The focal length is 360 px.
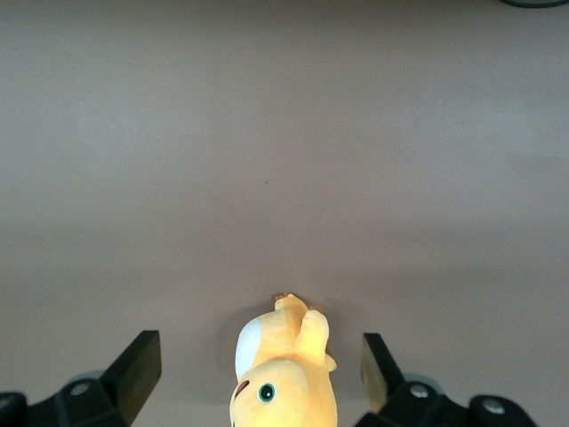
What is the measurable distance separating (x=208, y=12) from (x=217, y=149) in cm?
18.8

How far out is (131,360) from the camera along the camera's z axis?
118 mm

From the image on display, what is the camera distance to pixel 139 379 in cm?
12.3

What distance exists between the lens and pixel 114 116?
1.699 ft

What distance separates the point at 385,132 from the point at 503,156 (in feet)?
0.574

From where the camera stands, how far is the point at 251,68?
19.85 inches

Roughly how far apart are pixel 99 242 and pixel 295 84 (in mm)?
380

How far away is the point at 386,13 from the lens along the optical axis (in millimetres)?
495

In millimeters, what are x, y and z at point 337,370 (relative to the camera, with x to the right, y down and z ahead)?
(76, 255, 567)

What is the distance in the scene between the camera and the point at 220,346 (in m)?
0.556

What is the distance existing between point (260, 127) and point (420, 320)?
38.2 cm

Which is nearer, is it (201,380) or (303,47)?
(303,47)

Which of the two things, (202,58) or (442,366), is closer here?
(202,58)

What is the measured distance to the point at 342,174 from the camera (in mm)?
520

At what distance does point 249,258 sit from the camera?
537mm

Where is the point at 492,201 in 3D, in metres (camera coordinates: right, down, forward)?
(0.299, -0.014, 0.523)

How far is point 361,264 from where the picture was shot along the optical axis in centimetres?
53.6

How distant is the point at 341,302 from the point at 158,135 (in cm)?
37.1

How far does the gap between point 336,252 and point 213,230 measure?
188 mm

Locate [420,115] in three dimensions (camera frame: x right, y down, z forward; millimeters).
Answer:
(187, -138, 510)

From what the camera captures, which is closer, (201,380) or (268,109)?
(268,109)
